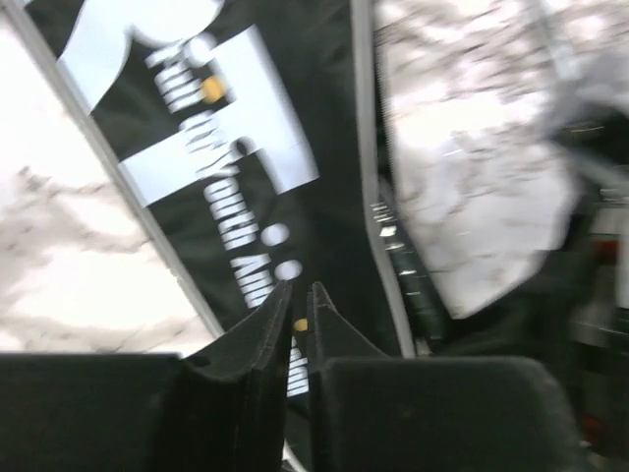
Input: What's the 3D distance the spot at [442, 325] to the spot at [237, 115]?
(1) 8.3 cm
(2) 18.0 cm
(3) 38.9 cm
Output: (2) 18.0 cm
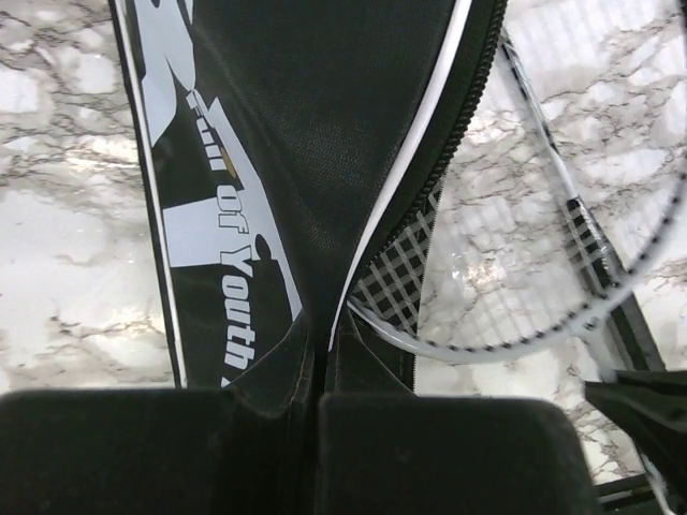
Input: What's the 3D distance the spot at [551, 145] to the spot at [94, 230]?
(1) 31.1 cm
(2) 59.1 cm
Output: (1) 31.1 cm
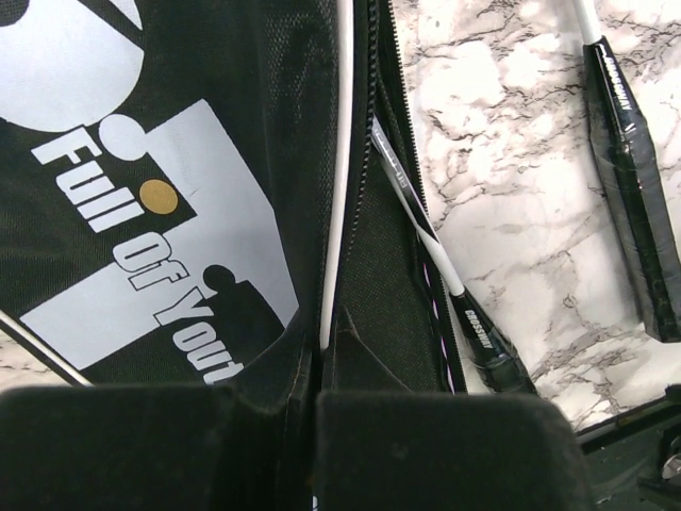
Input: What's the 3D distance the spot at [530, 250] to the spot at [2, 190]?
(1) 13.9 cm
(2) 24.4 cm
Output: (2) 24.4 cm
